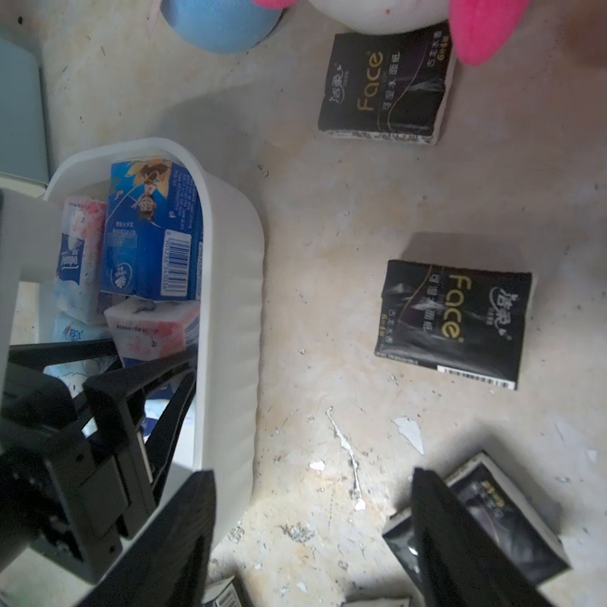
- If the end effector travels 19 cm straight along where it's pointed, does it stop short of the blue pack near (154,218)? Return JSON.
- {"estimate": false}
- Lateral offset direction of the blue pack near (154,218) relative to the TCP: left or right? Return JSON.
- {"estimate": "left"}
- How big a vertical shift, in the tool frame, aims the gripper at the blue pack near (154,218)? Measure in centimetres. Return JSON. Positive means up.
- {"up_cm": 4.1}
